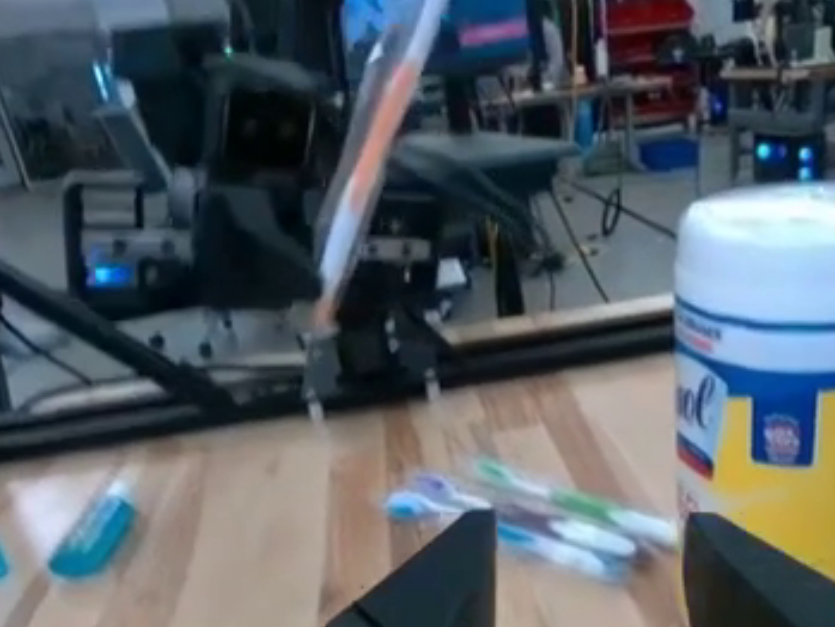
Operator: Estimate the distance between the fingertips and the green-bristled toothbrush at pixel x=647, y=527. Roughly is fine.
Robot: 38 centimeters
